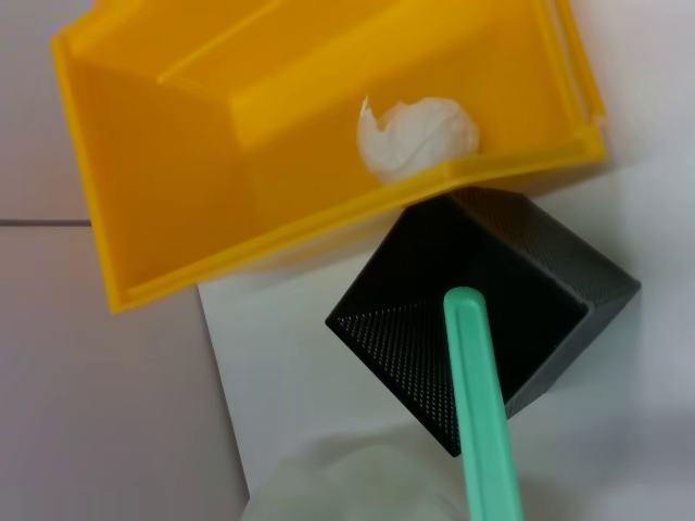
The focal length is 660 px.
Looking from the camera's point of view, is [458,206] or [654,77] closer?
[458,206]

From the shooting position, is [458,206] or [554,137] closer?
[458,206]

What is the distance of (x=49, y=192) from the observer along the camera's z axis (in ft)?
1.218

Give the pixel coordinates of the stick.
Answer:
[483,417]

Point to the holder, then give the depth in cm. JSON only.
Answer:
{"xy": [543, 272], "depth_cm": 21.3}

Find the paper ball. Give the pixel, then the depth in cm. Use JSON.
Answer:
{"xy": [418, 135], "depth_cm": 29.5}

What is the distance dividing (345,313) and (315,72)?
7.05 inches

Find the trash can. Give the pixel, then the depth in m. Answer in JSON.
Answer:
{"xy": [164, 175], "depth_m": 0.349}

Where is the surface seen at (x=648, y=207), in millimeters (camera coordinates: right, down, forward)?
(138, -25, 298)

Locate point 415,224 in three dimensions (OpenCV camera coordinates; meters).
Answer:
(0.028, -0.015, 0.243)

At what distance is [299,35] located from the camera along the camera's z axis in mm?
360

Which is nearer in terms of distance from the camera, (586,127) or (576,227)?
(586,127)

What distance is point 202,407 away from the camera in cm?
41.8

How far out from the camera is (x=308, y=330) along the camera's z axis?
0.403 m

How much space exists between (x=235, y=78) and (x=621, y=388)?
0.875 feet

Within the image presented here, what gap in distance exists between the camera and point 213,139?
0.389m

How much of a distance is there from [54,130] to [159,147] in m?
0.080

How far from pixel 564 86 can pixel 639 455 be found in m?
0.172

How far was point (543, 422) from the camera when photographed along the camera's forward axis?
1.078 ft

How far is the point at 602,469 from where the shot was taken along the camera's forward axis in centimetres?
31.5

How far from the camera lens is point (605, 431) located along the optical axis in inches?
12.34
